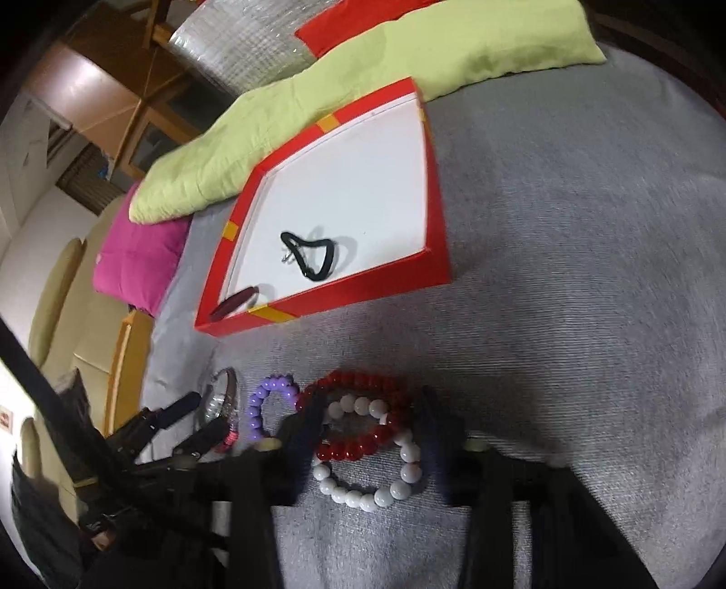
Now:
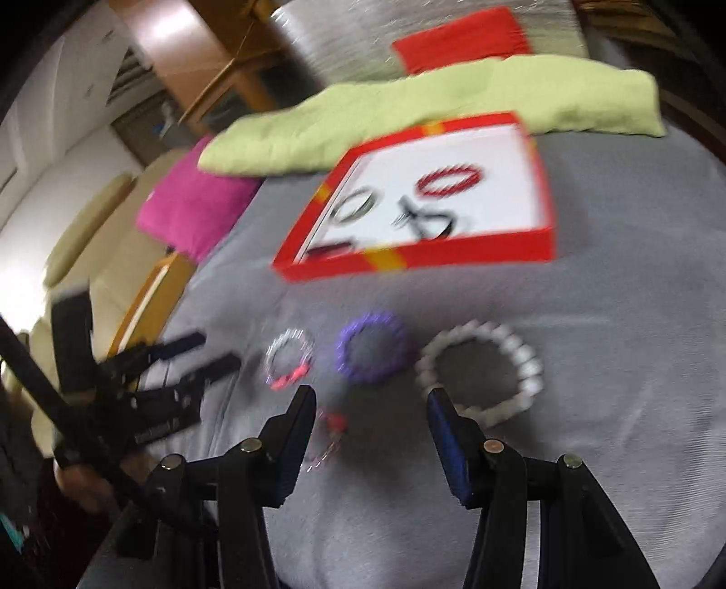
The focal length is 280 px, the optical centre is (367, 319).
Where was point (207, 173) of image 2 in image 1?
[139, 223]
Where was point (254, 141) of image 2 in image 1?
[167, 184]
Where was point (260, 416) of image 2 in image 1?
hidden
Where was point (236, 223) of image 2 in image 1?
[178, 266]
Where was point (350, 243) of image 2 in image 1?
[254, 290]
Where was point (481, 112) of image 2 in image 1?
[377, 86]
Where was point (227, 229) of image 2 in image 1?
[171, 275]
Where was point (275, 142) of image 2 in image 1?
[185, 180]
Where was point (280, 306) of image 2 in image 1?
[212, 365]
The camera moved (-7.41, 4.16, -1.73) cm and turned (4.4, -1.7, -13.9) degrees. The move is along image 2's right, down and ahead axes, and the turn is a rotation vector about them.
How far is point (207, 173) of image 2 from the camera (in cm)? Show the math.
Same point in image 1: (139, 223)
Lens distortion: too large to triangulate
Estimated depth ≈ 52.0 cm
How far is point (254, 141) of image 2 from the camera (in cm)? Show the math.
Same point in image 1: (167, 184)
Lens distortion: too large to triangulate
Estimated depth ≈ 42.3 cm
